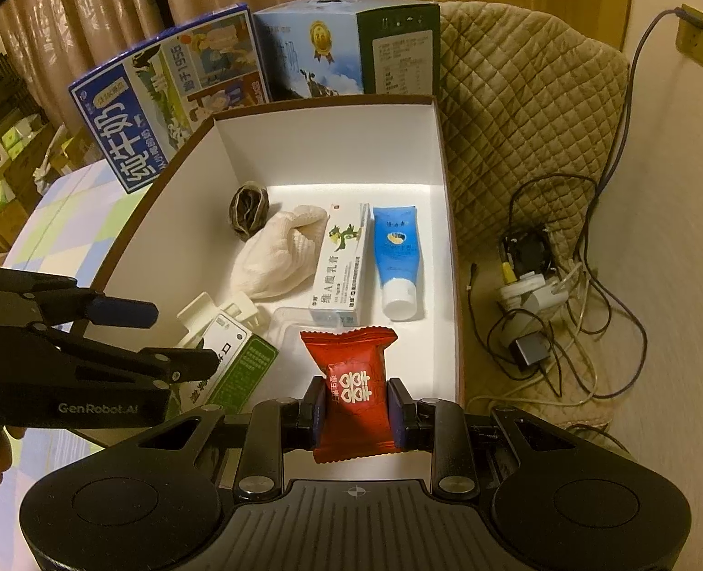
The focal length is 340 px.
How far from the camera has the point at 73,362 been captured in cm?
9.6

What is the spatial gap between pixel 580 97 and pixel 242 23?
1.793 ft

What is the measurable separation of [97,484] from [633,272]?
732 mm

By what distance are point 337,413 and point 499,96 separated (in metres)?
0.542

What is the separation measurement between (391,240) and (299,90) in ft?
0.971

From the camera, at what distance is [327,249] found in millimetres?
310

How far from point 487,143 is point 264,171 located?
37.9 centimetres

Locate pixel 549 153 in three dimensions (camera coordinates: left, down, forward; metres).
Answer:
(-0.363, -0.249, 0.526)

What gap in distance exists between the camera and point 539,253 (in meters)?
0.673

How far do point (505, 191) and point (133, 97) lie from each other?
0.660 metres

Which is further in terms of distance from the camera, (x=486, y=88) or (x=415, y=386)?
(x=486, y=88)

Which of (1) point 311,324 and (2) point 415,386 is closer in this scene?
(2) point 415,386

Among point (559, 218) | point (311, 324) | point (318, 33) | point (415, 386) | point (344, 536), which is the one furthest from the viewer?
point (559, 218)

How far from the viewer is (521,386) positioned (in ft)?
1.778

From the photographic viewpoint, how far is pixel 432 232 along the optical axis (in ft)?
1.096

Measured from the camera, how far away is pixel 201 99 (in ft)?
1.369

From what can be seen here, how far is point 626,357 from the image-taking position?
19.31 inches

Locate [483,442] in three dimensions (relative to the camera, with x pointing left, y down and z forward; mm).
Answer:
(-35, 41, 79)

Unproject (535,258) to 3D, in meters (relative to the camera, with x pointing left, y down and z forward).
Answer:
(-0.398, -0.064, 0.671)

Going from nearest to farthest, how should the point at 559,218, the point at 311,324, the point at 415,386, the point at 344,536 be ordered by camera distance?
the point at 344,536, the point at 415,386, the point at 311,324, the point at 559,218

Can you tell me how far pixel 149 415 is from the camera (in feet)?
0.374

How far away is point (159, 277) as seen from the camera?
27.5 cm
